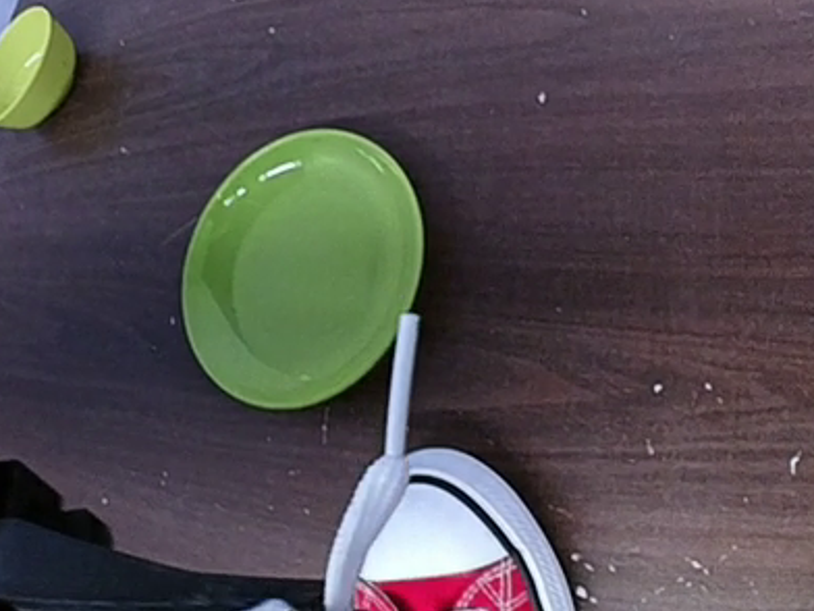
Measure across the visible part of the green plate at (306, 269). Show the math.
Actual size ~ 15.0 cm
Opposite edges: (233, 398), (369, 140)
Size in pixels = sqrt((369 - 233)**2 + (398 - 140)**2) = 292 px
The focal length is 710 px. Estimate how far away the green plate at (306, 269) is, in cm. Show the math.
Depth = focal length * actual size / size in pixels = 710 * 15.0 / 292 = 36.5 cm
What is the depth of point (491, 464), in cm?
29.7
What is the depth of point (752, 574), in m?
0.222
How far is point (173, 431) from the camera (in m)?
0.402
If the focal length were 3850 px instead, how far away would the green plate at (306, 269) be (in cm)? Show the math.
Depth = focal length * actual size / size in pixels = 3850 * 15.0 / 292 = 197.8 cm
